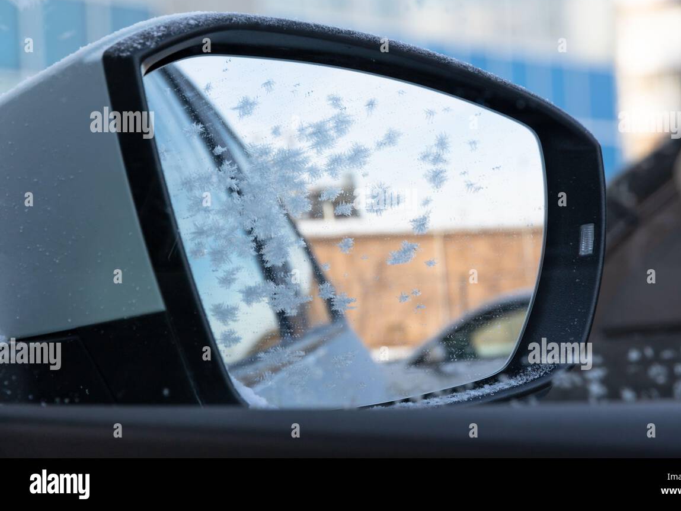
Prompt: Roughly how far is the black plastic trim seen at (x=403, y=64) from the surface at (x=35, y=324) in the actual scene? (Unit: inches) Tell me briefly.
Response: Around 7 inches.

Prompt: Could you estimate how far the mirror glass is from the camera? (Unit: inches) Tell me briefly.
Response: 17 inches from the camera.

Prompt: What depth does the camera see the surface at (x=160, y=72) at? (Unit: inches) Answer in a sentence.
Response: The camera is 16 inches from the surface at (x=160, y=72).

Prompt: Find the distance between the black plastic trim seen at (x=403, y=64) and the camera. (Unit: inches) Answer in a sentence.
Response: I'd estimate 18 inches.

